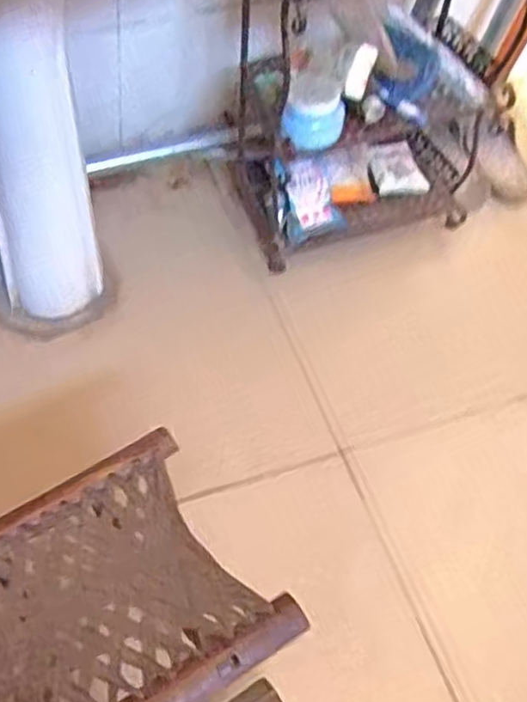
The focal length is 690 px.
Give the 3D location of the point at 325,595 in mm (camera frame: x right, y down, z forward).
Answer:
(70, 315, 939)

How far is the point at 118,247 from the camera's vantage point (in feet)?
3.473

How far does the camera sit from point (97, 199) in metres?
1.065

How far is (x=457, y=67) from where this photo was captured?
973 millimetres

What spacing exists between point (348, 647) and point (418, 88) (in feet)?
2.395

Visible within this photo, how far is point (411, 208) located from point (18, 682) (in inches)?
34.06

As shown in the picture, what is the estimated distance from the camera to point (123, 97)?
106.0cm

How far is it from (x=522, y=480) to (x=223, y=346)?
1.451 feet

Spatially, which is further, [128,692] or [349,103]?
[349,103]

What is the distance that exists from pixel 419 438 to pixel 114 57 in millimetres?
702

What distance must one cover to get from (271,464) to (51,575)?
388 millimetres

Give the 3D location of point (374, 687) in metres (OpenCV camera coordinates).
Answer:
(0.127, 0.417, 0.915)

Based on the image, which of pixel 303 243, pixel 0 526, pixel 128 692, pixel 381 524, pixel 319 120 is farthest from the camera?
pixel 303 243

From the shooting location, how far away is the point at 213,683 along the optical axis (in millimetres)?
556

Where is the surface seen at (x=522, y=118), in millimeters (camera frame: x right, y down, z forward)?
(437, -413, 1299)

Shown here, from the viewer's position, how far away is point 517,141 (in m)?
1.309

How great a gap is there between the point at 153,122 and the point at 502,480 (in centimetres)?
75.3

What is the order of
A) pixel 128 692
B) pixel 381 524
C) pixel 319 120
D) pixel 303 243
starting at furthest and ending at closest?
pixel 303 243 > pixel 381 524 > pixel 319 120 > pixel 128 692

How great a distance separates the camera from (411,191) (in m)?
1.128

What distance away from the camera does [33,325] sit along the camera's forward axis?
1004mm

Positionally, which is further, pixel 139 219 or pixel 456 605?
pixel 139 219

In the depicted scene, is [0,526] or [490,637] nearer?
[0,526]

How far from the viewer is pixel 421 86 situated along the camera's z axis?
951 mm
